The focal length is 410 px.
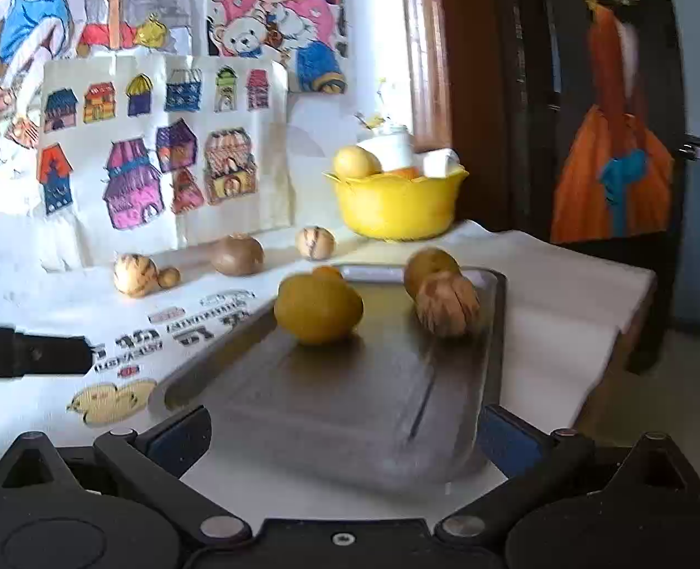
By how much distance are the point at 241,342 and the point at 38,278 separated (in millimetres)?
302

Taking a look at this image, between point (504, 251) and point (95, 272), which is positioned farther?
point (504, 251)

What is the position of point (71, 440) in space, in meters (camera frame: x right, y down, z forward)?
(-0.177, 0.097, 0.203)

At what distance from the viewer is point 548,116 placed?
0.76 meters

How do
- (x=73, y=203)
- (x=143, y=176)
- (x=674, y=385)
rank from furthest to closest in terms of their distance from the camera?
(x=674, y=385) > (x=143, y=176) > (x=73, y=203)

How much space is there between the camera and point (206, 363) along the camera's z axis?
27.7 cm

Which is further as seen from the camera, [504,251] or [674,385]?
[674,385]

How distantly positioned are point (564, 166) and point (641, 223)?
0.40 meters

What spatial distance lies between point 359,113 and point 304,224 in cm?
21.8

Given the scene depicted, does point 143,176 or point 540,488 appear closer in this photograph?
point 540,488

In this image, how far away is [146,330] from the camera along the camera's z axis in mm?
353

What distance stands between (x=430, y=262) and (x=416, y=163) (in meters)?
0.28

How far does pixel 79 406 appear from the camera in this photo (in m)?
0.24

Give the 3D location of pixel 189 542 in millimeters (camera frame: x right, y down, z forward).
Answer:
(-24, 38, 49)

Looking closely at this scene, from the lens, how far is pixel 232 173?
540 millimetres

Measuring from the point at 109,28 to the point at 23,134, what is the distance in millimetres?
166

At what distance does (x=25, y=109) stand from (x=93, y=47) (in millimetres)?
111

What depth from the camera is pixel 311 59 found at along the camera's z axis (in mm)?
583

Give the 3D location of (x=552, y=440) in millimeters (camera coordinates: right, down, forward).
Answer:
(48, 36, 84)

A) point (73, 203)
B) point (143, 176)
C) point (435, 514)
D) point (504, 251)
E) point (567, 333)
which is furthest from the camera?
point (504, 251)

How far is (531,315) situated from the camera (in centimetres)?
33.4

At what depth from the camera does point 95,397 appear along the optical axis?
0.820 ft

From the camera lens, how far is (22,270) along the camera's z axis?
0.37 metres
